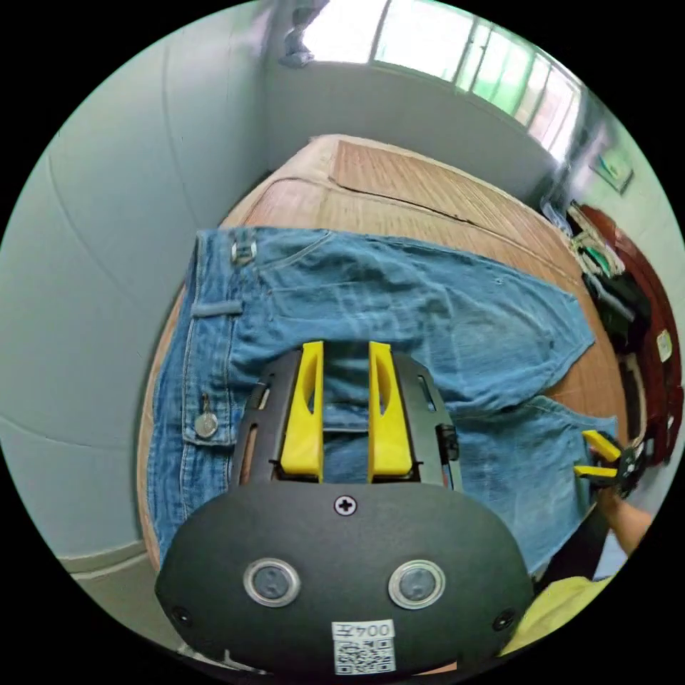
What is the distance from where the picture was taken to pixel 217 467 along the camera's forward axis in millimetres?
124

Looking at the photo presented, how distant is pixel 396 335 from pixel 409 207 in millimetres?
365

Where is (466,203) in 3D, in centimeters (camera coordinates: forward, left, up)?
(49.6, -39.9, 48.7)

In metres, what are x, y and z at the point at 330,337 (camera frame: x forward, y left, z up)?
(0.199, 0.016, 0.012)

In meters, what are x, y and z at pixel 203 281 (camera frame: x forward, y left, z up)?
(0.179, 0.156, 0.074)

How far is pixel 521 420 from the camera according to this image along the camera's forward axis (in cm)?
20.4

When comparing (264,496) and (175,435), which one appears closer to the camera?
(264,496)

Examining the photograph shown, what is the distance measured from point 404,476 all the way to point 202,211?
1.40 meters

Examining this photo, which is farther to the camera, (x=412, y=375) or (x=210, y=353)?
(x=210, y=353)

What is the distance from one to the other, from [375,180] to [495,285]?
412mm

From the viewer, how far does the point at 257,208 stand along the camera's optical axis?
272 mm

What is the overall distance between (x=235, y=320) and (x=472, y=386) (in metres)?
0.27

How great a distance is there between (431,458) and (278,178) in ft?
1.71

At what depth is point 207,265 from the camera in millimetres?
186

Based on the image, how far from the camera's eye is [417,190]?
0.45 metres

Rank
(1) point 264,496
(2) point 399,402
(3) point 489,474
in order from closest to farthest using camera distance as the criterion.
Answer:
1. (1) point 264,496
2. (2) point 399,402
3. (3) point 489,474

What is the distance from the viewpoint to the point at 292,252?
0.748 feet

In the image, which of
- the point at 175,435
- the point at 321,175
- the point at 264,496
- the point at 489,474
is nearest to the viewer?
the point at 264,496

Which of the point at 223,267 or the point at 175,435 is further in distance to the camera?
the point at 223,267

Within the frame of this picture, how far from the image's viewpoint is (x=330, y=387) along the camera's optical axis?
183 mm

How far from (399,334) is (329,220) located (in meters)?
0.23

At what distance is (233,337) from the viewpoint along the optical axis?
0.551 feet

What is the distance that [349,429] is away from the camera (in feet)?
0.55
